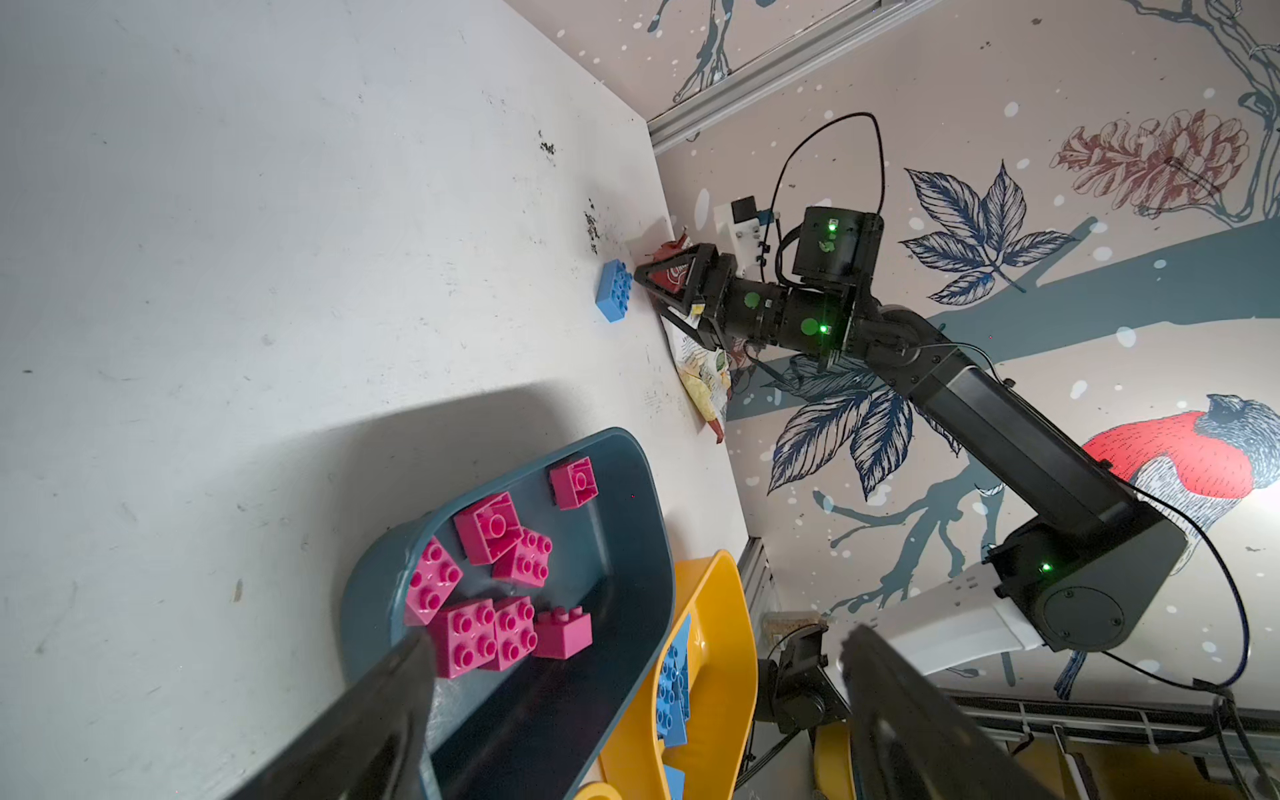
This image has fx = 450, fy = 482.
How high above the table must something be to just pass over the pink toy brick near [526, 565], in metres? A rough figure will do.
Its top is 0.03 m up.
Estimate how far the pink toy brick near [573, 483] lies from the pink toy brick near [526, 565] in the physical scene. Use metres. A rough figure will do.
Around 0.08 m.
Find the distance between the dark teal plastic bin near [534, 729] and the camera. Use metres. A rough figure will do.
The dark teal plastic bin near [534, 729] sits about 0.28 m away.
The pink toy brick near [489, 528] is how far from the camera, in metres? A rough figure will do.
Approximately 0.28 m.
